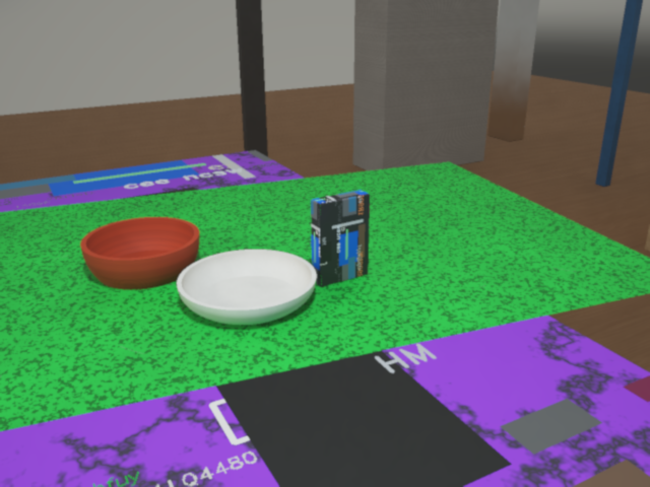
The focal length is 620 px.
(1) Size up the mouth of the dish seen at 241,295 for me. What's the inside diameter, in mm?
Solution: about 92 mm
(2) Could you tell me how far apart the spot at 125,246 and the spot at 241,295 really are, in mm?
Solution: about 133 mm
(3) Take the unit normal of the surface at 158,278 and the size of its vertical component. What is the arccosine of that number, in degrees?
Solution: about 66 deg
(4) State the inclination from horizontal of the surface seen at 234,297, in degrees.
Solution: about 0 deg
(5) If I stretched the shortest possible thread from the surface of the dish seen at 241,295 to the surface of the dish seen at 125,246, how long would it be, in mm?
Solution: about 10 mm
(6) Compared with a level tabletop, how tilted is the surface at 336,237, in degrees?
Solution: about 90 deg
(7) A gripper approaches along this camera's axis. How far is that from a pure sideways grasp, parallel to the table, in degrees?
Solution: about 23 deg
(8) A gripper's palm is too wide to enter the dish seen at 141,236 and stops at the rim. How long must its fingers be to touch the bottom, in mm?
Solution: about 26 mm
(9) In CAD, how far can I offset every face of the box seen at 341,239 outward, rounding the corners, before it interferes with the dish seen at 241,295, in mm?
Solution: about 5 mm
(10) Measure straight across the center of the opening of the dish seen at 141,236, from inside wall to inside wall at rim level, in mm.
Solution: about 82 mm
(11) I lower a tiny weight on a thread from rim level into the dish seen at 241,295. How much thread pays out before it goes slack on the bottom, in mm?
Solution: about 16 mm
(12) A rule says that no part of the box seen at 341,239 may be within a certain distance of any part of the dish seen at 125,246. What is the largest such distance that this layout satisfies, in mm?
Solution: about 91 mm
